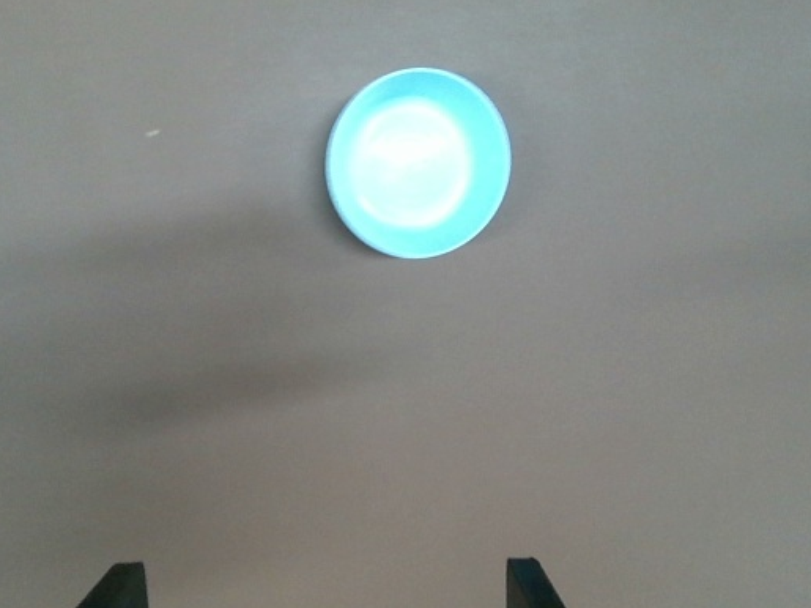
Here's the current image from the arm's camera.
1. What's the actual width across the blue bowl? Tell me briefly.
Just about 12.1 cm.
2. Find the distance between the blue bowl and the camera. Tell me briefly.
Maybe 42.9 cm.
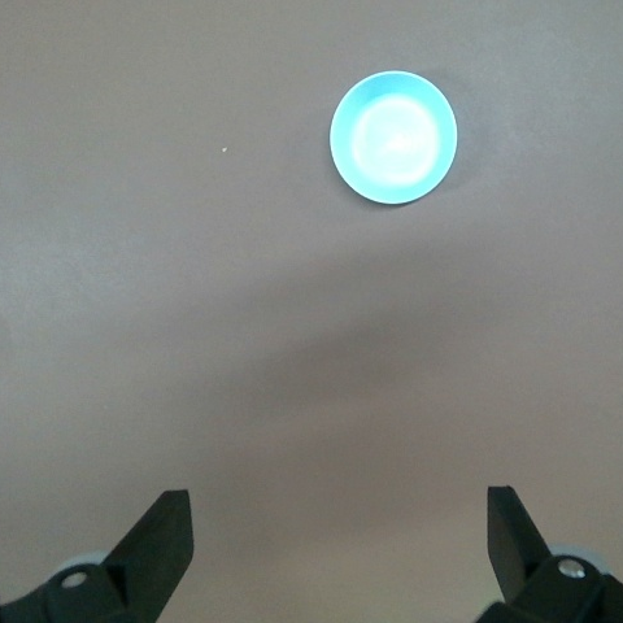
3. Find the distance between the blue bowl and the camera. Tell me briefly.
Maybe 50.2 cm.
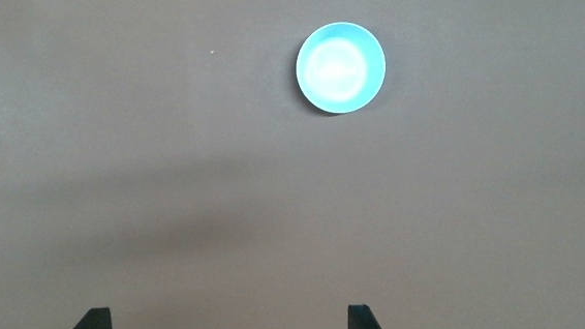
4. Find the distance between the blue bowl and the camera. Tell me briefly.
Maybe 57.0 cm.
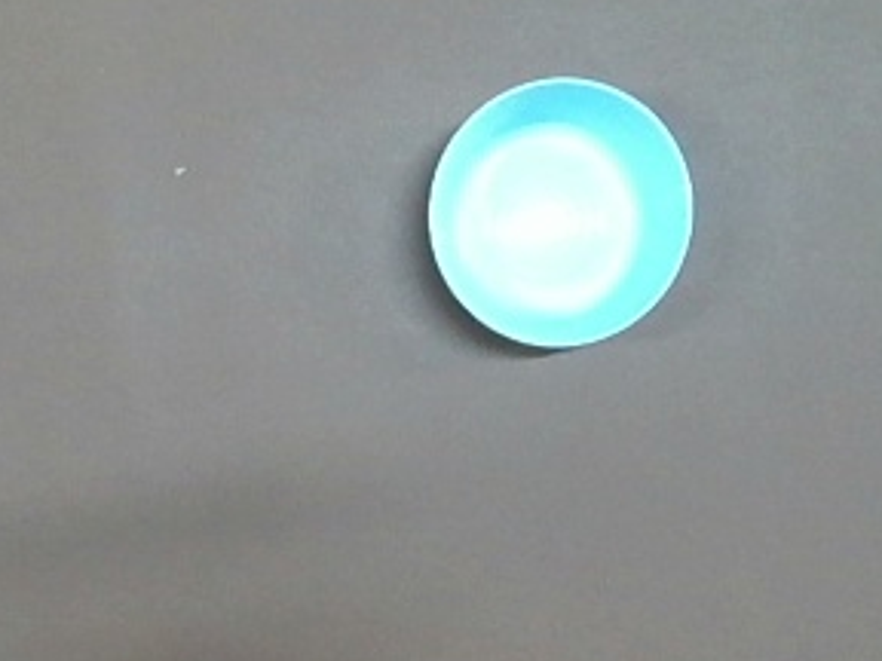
5. Find the distance between the blue bowl and the camera. Tell me briefly.
Maybe 57.0 cm.
